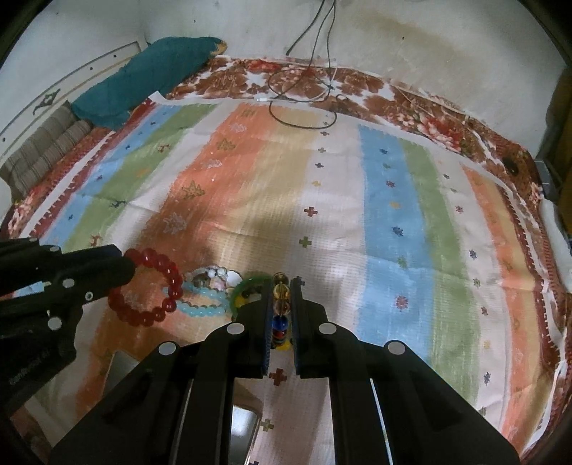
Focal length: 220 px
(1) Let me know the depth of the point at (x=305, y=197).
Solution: around 0.341 m
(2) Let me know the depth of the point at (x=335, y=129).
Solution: around 0.475 m
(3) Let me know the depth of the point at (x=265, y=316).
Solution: around 0.087 m
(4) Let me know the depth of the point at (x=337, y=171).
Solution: around 0.385 m
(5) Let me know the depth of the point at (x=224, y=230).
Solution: around 0.296 m
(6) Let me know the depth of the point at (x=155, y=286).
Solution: around 0.235 m
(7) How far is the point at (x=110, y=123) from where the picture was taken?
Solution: around 0.460 m
